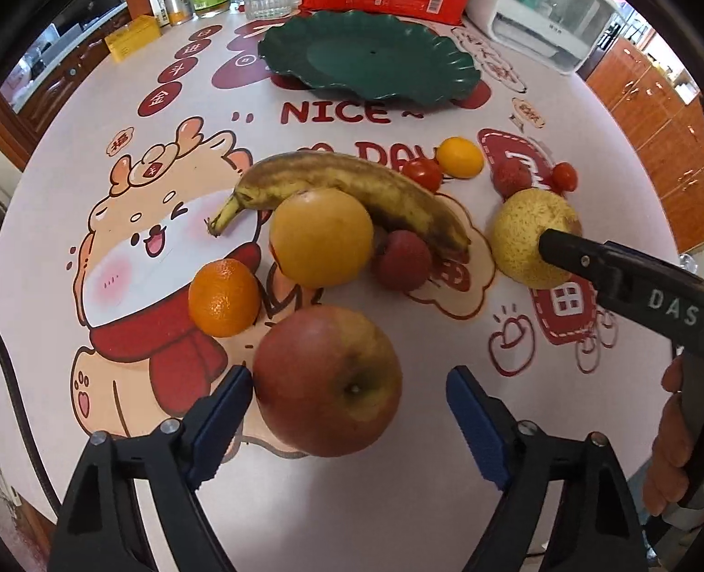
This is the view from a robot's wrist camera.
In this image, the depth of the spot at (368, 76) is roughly 221 mm.
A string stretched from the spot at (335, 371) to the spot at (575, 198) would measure 302 mm.
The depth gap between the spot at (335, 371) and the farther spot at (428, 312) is 68 mm.
